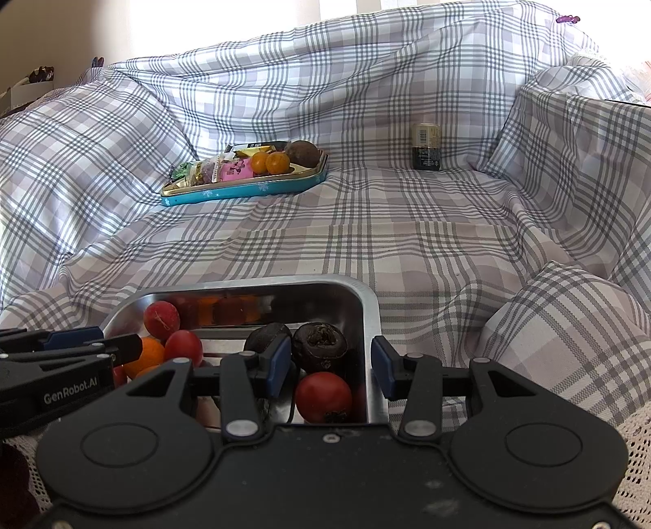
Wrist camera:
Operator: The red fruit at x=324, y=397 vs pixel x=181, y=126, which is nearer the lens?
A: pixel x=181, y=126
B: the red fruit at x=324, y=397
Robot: B: the red fruit at x=324, y=397
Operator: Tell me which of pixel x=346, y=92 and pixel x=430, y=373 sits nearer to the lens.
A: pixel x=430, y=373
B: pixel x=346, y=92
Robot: A: pixel x=430, y=373
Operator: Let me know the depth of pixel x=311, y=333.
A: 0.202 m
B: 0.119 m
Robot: A: 0.202 m
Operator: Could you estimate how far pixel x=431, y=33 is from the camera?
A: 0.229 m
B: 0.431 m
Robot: B: 0.431 m
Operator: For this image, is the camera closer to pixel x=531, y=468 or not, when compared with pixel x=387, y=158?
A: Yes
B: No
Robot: A: Yes
